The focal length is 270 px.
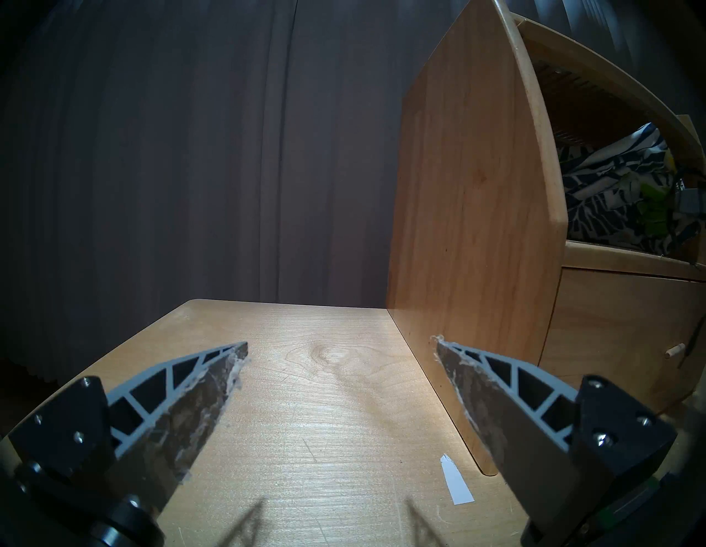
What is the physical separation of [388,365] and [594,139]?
0.45 meters

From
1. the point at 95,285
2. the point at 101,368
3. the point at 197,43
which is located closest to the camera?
the point at 101,368

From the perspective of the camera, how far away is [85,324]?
933mm

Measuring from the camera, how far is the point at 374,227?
0.96 metres

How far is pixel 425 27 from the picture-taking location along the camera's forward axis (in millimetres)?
886

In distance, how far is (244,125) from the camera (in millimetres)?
881

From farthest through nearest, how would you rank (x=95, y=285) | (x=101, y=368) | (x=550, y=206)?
1. (x=95, y=285)
2. (x=101, y=368)
3. (x=550, y=206)

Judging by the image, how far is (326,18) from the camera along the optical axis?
84.9cm

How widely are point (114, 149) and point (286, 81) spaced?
688 millimetres

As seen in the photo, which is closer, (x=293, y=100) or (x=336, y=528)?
(x=336, y=528)

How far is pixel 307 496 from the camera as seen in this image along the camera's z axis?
15.6 cm

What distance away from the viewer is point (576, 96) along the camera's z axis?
0.23 meters

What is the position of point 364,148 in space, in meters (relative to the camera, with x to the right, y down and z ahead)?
(0.054, -0.436, 0.921)

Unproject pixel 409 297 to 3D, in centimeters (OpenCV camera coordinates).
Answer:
(8.7, 3.7, 38.4)

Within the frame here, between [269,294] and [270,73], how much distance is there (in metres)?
0.79

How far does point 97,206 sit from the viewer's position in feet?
2.83

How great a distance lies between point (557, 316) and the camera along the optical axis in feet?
0.48

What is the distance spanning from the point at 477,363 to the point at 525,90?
0.567ft

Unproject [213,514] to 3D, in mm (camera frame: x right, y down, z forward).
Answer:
(-83, 148, 133)

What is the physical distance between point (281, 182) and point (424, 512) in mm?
949

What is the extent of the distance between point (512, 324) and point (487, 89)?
18.0 cm

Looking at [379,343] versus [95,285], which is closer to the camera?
[379,343]

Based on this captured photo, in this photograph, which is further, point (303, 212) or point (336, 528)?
point (303, 212)
